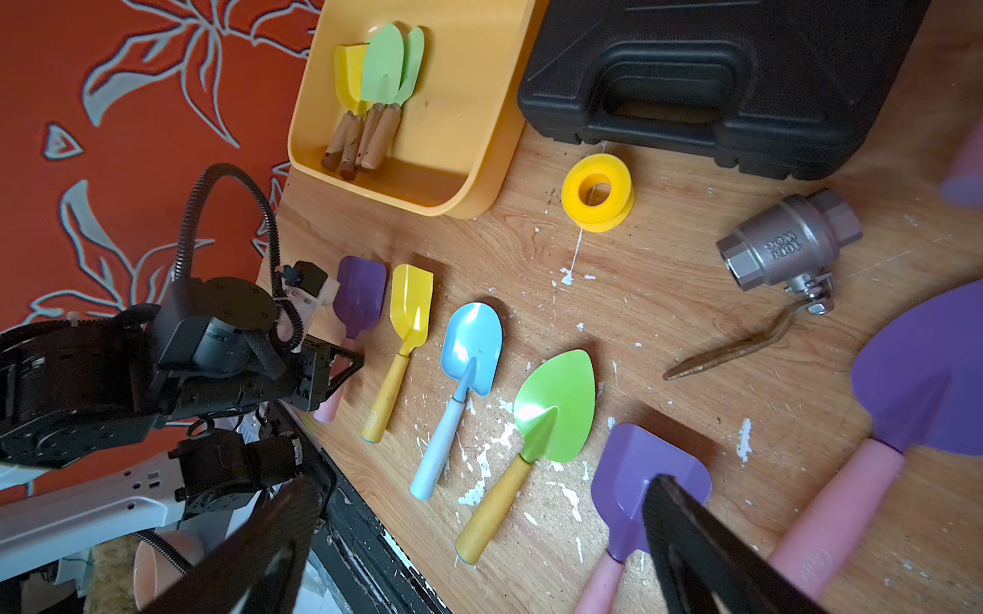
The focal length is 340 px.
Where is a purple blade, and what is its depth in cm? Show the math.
Location: (360, 295)
Opposite edges: (353, 338), (364, 259)
Size in the image = √((364 − 353)² + (338 − 259)²) = 80 px
Physical size ≈ 10.5 cm
Distance from the camera = focal length × physical size ÷ size in the image = 340 × 10.5 ÷ 80 = 44.6 cm
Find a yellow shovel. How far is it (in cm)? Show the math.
Location: (411, 280)
Opposite edges: (386, 426), (417, 267)
Size in the image = √((417 − 386)² + (426 − 267)²) = 162 px
Physical size ≈ 18.4 cm
Distance from the camera = focal length × physical size ÷ size in the image = 340 × 18.4 ÷ 162 = 38.6 cm
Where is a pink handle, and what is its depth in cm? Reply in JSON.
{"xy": [820, 540], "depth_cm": 19.9}
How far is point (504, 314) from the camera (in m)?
0.362
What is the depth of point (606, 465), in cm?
27.9
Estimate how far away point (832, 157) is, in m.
0.202
